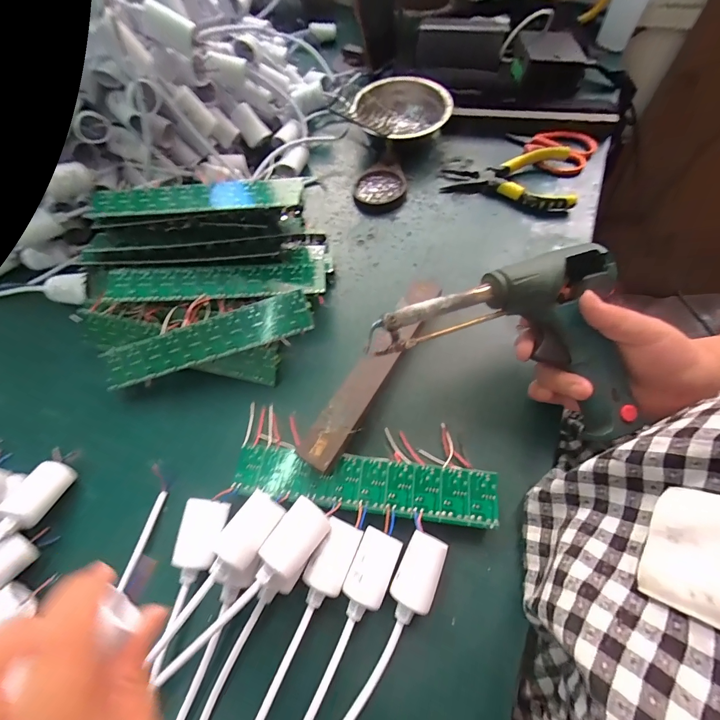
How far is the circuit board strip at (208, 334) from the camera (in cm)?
30.9
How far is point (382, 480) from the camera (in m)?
0.264
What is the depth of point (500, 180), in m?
0.401
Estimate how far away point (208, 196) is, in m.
0.315
